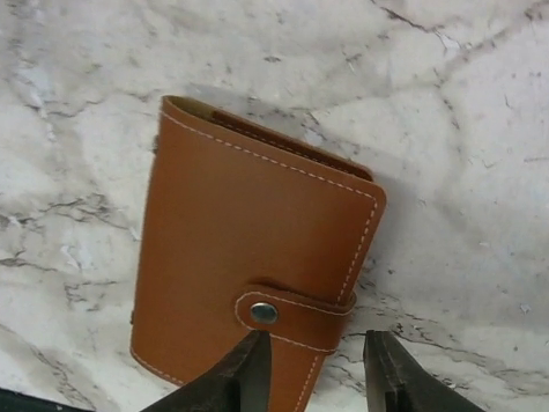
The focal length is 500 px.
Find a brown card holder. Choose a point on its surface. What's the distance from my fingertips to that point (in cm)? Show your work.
Where the fingertips would meet: at (319, 340), depth ≈ 14.9 cm
Brown card holder: at (265, 208), depth ≈ 15.7 cm
Ahead = object depth - fingertip depth = 15.7 - 14.9 = 0.8 cm
Right of the fingertips ≈ -1.7 cm
Down from the fingertips ≈ -4.0 cm
Total distance = √(ahead² + right² + down²) = √(0.8² + (-1.7)² + (-4.0)²) = 4.4 cm
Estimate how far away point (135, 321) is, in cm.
19.0
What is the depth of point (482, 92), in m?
0.147
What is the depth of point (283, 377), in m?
0.184
